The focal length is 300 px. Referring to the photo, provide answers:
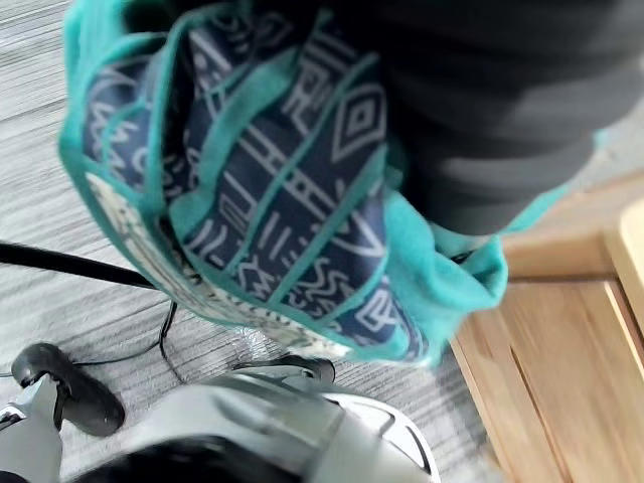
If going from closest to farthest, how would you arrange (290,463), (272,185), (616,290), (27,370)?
(272,185), (290,463), (616,290), (27,370)

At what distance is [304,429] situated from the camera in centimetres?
14.0

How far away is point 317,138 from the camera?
0.192 feet

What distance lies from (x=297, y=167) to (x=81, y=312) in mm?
686

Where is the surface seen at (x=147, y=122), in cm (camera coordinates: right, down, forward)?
(-3.9, -2.8, 6.5)

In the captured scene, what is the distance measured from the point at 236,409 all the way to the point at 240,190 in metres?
0.126

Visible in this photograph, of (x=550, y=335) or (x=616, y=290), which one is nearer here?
(x=616, y=290)

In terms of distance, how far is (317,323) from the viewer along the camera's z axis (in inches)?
3.09

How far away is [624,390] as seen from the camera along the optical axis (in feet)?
0.782

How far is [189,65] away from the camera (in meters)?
0.062

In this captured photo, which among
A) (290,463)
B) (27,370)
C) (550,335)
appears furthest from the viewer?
(27,370)

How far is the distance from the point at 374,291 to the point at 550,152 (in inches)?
1.84

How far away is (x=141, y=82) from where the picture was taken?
64 millimetres

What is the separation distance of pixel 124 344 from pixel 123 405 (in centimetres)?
10.5

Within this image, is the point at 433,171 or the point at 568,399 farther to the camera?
the point at 568,399

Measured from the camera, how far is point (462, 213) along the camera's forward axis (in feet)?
0.251

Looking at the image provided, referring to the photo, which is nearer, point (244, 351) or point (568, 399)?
point (568, 399)

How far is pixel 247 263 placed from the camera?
0.072 metres

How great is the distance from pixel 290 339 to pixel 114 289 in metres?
0.619

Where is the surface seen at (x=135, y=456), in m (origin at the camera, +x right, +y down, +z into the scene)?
(-0.073, 0.077, 0.114)

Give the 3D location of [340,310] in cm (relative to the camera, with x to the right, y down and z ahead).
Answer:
(0.2, 1.5, 7.4)

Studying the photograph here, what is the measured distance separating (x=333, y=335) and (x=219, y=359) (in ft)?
1.883

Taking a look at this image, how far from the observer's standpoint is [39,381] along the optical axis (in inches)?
17.92
